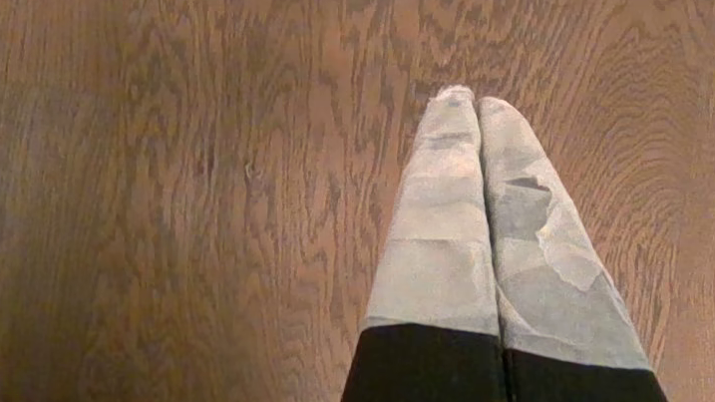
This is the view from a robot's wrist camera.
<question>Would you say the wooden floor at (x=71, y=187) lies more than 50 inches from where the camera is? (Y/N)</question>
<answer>N</answer>
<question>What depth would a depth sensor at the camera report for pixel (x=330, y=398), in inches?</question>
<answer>Measured from the camera, pixel (x=330, y=398) is 23.1 inches away.</answer>
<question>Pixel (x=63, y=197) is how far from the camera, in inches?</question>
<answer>The depth of pixel (x=63, y=197) is 23.1 inches.</answer>
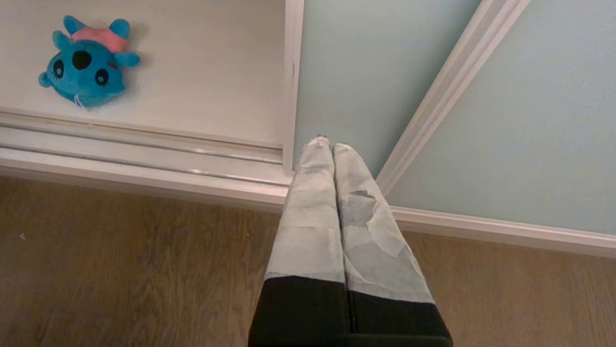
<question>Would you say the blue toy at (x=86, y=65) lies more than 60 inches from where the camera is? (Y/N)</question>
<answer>N</answer>
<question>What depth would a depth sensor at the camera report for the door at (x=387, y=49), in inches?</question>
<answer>Measured from the camera, the door at (x=387, y=49) is 14.5 inches away.</answer>
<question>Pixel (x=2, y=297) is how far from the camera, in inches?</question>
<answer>The depth of pixel (x=2, y=297) is 23.7 inches.</answer>
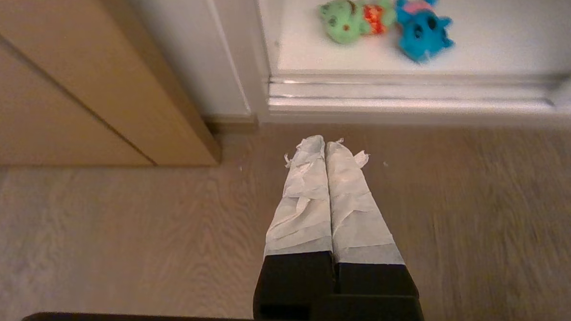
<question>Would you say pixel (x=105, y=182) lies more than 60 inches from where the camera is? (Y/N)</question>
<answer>N</answer>
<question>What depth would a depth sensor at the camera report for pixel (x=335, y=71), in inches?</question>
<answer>Measured from the camera, pixel (x=335, y=71) is 29.8 inches away.</answer>
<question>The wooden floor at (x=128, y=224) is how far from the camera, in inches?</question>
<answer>The depth of the wooden floor at (x=128, y=224) is 28.5 inches.</answer>
